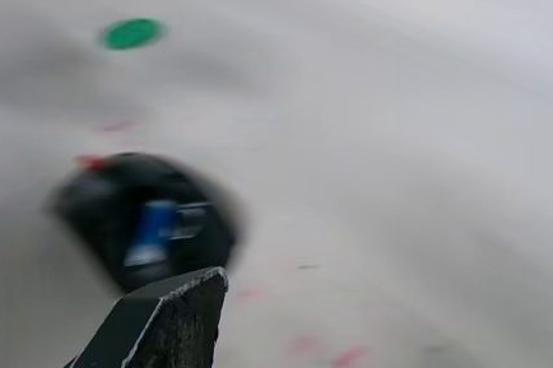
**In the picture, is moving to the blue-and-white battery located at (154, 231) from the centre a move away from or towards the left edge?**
towards

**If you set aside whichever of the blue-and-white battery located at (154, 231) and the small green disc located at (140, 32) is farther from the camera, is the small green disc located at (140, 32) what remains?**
no

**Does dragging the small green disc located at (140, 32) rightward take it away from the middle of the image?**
no

